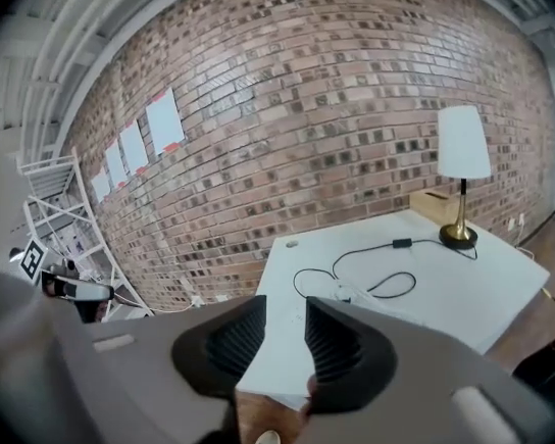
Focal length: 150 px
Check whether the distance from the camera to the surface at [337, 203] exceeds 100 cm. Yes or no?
no
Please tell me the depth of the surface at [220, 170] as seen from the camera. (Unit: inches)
26.3 in
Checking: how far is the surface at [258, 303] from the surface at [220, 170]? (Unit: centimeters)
68.4 cm
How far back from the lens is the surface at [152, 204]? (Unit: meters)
0.799 m
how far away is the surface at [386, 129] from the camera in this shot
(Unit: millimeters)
496 mm
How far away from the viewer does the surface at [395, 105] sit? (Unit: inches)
17.7 in
